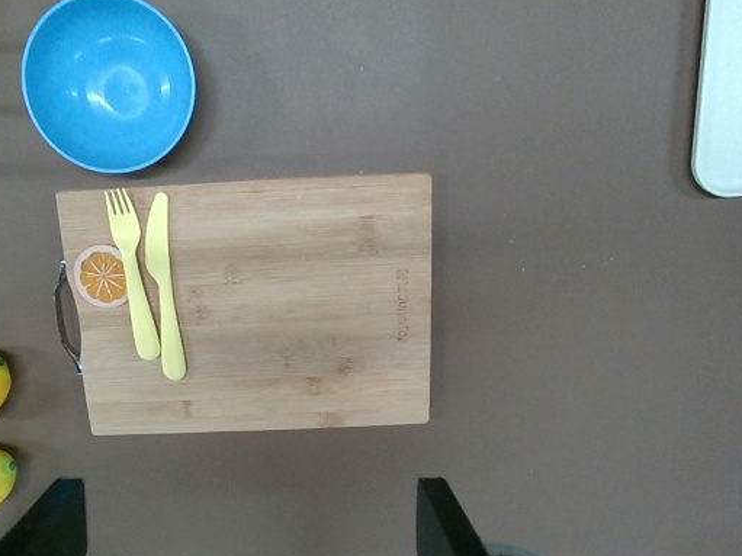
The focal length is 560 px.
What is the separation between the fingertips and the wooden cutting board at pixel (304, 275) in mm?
That's about 350 mm.
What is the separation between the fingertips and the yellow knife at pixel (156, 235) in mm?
That's about 364 mm.
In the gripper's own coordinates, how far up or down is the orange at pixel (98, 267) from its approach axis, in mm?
Go 41 mm up.
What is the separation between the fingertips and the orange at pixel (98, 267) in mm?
That's about 383 mm.
